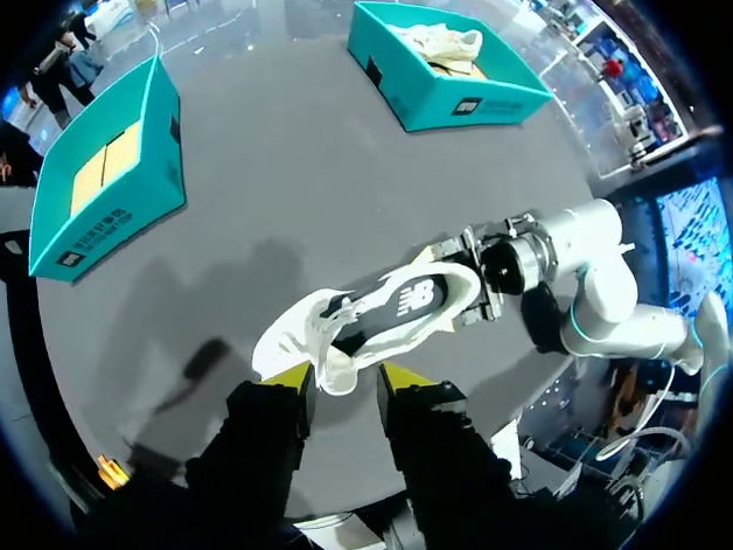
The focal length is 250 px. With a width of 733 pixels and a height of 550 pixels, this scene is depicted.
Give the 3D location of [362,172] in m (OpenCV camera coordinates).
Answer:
(-0.006, -0.162, 0.367)

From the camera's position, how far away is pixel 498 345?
388 millimetres

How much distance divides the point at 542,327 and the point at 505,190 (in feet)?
0.957

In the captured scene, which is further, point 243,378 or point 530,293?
point 530,293

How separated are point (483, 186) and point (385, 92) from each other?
257 mm

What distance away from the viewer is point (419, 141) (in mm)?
393

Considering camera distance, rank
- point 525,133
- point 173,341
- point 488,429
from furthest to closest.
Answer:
point 525,133 → point 488,429 → point 173,341

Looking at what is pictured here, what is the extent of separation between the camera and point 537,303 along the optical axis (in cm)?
41.5

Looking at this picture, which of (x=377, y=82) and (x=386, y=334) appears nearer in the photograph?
(x=386, y=334)

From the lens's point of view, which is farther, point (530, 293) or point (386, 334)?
point (530, 293)

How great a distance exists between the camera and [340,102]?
37.3cm

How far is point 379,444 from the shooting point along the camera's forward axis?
333 millimetres

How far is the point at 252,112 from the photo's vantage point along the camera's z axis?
34.0cm

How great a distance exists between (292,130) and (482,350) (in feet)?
1.629

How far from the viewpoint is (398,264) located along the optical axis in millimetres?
364

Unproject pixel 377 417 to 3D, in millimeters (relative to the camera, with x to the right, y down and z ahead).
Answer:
(19, 220, 337)

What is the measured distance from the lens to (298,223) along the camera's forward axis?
34.1cm

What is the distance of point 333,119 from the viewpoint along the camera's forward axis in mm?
367

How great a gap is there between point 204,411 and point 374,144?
0.521m

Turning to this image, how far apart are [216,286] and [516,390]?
0.568 metres

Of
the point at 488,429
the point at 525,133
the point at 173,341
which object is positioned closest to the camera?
the point at 173,341

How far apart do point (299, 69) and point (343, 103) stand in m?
0.145

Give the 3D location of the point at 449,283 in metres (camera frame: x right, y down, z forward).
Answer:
(0.110, 0.011, 0.313)
